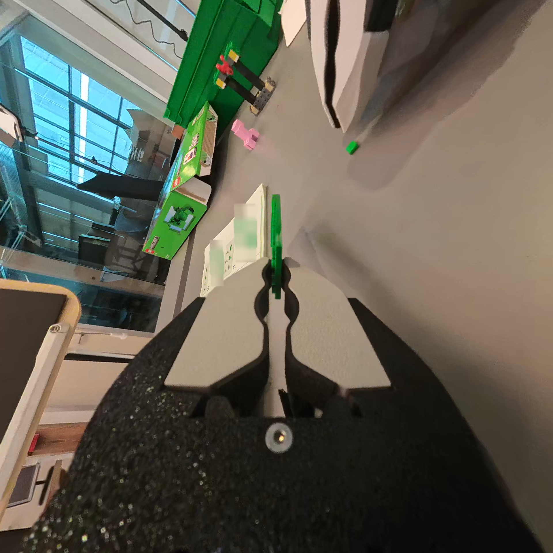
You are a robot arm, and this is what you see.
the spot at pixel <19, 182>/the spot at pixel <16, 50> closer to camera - The spot at pixel <16, 50>
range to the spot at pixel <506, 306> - 3.5 inches
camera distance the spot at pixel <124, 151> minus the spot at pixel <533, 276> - 165.8 inches
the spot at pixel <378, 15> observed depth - 4.4 inches
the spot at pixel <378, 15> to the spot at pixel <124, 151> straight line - 217.6 inches
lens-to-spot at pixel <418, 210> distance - 5.0 inches
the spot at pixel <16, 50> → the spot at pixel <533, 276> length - 210.9 inches
